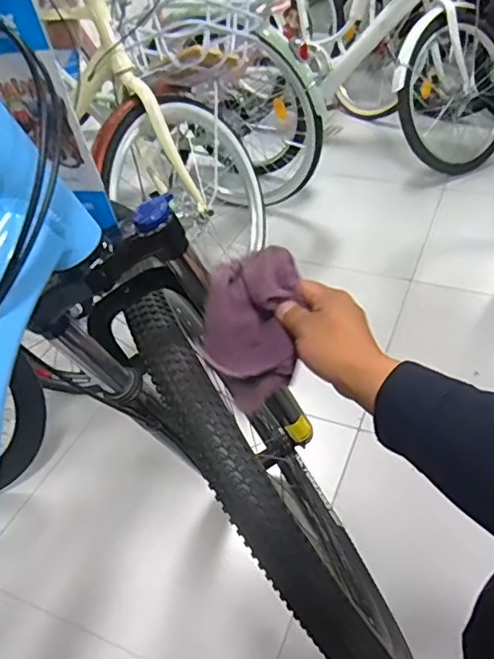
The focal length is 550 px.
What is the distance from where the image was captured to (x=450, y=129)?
6.981 ft

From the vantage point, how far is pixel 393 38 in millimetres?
2307

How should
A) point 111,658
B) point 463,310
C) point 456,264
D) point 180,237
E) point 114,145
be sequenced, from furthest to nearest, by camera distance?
point 456,264, point 463,310, point 114,145, point 111,658, point 180,237

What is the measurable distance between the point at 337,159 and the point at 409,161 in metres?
0.26

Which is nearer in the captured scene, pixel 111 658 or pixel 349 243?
pixel 111 658

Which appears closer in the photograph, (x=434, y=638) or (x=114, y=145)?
(x=434, y=638)

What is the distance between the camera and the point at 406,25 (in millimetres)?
2268

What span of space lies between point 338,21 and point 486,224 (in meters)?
1.27

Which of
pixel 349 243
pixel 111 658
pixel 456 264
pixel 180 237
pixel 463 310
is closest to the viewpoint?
pixel 180 237

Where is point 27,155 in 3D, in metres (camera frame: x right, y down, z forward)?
(-0.140, -0.111, 0.359)

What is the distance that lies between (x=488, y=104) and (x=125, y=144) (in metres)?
1.42

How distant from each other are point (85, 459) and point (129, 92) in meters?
0.83

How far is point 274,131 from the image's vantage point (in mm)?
1919

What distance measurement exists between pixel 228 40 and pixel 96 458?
3.536 feet

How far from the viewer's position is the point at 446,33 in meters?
1.91

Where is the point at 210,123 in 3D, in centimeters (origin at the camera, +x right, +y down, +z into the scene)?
(-9.4, -52.6, 144.8)

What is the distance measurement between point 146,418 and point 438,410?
0.984 ft

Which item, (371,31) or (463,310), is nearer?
(463,310)

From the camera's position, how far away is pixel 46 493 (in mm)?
1179

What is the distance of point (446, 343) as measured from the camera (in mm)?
1370

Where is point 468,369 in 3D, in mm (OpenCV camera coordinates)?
(537, 97, 1340)

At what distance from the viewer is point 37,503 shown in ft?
3.82

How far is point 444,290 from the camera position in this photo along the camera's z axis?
4.799 ft
